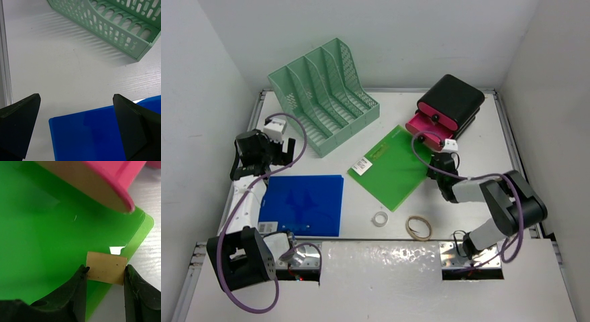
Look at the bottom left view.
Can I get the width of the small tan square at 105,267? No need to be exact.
1 inch
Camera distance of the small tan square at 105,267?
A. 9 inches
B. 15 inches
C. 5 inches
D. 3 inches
C
